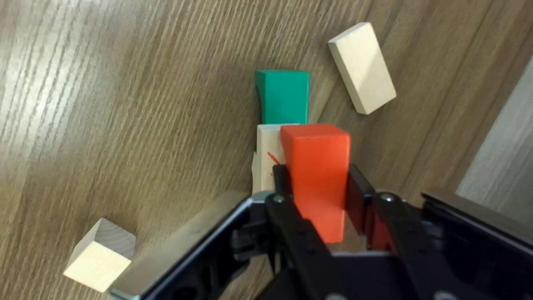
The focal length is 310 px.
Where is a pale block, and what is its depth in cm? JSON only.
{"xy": [354, 46], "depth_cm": 21.1}
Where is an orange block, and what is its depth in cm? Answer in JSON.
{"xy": [315, 143], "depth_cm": 15.2}
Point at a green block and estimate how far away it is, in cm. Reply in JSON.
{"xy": [282, 84], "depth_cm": 19.1}
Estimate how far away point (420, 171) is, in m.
0.275
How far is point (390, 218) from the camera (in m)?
0.106
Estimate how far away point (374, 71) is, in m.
0.220
